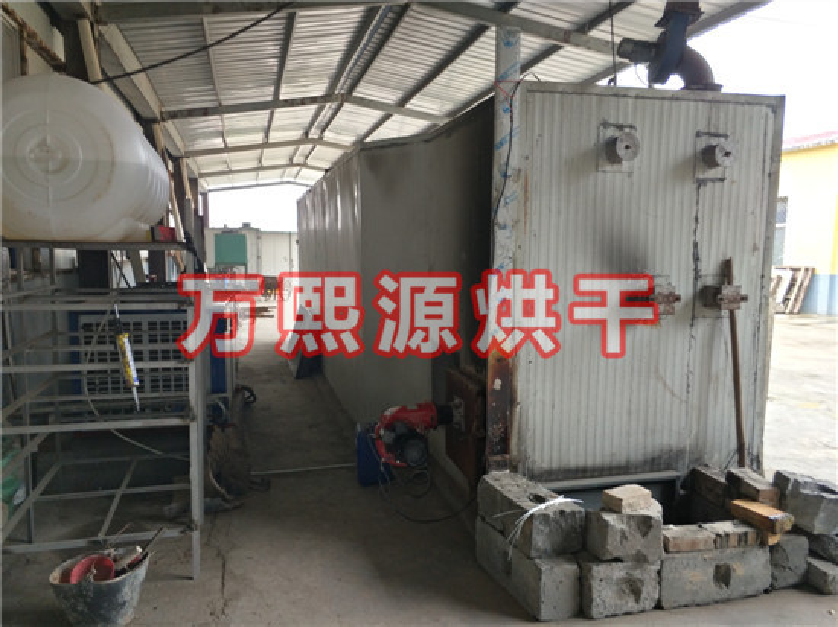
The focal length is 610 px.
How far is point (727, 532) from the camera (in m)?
2.849
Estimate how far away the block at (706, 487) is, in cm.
324.7
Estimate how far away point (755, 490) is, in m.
2.761
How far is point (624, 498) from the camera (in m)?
2.374
